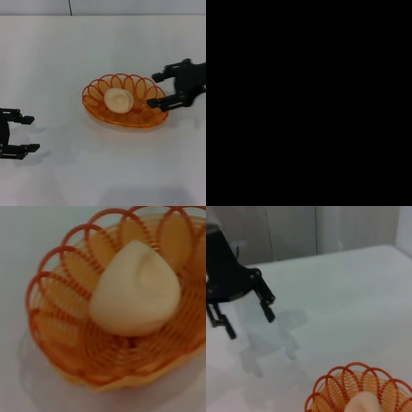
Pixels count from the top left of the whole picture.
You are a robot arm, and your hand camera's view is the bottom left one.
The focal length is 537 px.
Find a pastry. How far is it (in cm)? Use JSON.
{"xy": [136, 292], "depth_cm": 32.7}
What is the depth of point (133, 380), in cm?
29.6
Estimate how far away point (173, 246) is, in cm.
41.0
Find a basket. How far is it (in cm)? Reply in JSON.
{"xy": [63, 359], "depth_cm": 30.4}
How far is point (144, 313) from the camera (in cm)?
32.8
